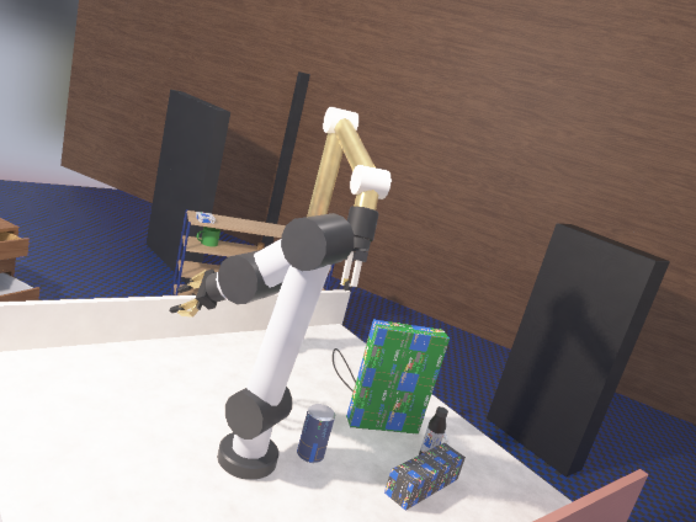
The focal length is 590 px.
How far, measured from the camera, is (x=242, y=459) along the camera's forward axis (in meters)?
1.270

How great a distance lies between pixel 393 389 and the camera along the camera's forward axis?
1.543 metres

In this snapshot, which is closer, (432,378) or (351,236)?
(351,236)

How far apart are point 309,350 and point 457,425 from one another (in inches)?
20.58

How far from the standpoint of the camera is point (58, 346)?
5.161 ft

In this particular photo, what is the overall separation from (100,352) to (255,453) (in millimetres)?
591

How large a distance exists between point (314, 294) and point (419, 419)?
61.2 cm

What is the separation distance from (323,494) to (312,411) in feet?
0.580

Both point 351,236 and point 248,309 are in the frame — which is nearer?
point 351,236

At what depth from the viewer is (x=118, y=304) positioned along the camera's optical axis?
163.2 cm

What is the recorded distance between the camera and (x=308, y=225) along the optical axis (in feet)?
3.597

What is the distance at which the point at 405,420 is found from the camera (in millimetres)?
1584

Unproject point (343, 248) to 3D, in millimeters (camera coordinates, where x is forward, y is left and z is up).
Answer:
(1143, 9, 25)

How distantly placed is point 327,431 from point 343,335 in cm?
75.8

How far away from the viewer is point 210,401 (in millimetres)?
1508

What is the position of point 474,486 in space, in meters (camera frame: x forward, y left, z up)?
(1.446, -0.308, -0.549)

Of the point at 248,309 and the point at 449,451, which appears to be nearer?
the point at 449,451

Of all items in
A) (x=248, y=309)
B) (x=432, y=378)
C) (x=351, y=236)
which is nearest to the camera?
(x=351, y=236)

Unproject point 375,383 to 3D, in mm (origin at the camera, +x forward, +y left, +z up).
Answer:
(1525, -70, -315)

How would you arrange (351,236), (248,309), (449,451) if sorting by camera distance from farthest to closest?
1. (248,309)
2. (449,451)
3. (351,236)

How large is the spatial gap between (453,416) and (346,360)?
1.267ft

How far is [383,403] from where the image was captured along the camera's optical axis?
5.088 feet

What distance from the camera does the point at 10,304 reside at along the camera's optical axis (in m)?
1.462
